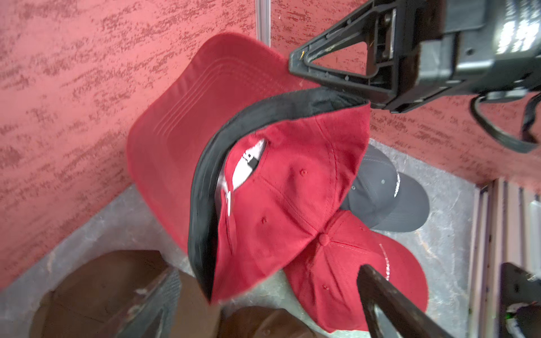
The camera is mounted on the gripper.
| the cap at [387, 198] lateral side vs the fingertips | right |
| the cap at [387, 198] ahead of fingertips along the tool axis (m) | 0.240 |
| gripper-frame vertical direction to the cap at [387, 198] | down |
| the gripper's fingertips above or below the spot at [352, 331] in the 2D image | above |
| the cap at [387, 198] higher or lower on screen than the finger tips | higher |
